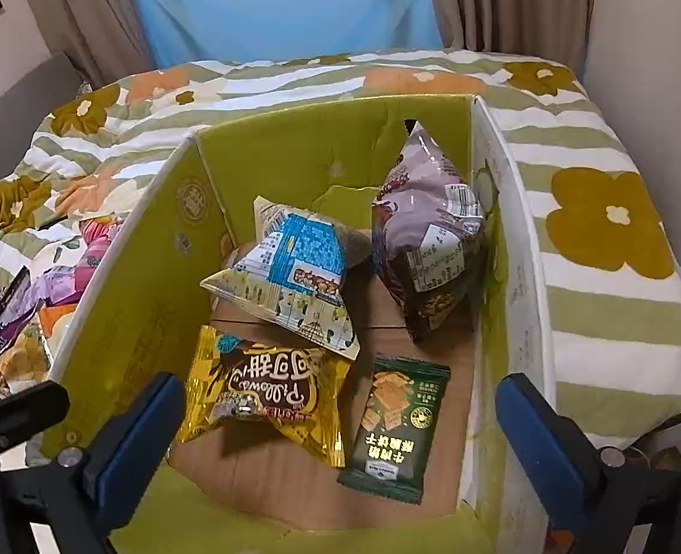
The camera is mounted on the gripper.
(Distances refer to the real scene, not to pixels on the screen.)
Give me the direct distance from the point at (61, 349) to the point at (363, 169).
About 27.1 centimetres.

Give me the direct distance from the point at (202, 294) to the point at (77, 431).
About 16.6 centimetres.

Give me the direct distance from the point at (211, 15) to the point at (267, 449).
About 164.2 centimetres.

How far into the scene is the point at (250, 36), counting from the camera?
About 128.8 centimetres.

